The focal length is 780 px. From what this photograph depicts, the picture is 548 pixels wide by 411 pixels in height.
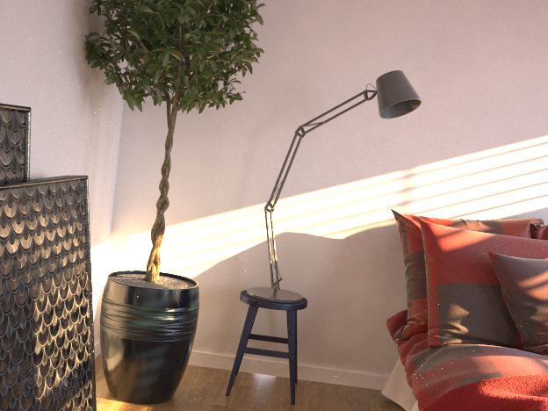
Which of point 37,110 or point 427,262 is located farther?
point 427,262

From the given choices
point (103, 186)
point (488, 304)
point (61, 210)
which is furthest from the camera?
point (103, 186)

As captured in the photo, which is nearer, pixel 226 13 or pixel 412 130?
pixel 226 13

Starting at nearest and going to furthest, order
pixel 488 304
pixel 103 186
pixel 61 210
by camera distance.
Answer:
pixel 61 210, pixel 488 304, pixel 103 186

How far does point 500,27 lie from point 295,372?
205 cm

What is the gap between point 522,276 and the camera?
3.24 meters

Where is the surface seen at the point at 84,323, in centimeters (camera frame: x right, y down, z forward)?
(-73, 45, 301)

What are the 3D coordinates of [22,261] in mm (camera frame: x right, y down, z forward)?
(-763, 171, 2403)

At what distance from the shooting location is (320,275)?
161 inches

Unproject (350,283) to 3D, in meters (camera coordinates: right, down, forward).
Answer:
(0.41, 0.41, 4.07)

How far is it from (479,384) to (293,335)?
136 centimetres

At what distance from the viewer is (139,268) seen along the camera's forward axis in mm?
4141

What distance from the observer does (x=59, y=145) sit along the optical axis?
10.5 ft

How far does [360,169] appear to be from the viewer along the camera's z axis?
403 centimetres

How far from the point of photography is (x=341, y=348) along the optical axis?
162 inches

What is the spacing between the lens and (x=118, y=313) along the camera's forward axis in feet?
11.1

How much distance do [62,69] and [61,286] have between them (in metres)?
0.90

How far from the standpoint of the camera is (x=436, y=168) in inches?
158

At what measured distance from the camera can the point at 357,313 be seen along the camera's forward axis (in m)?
4.08

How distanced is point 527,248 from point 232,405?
1.55 metres

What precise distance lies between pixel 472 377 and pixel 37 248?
5.16 ft

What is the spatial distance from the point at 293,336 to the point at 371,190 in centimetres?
88
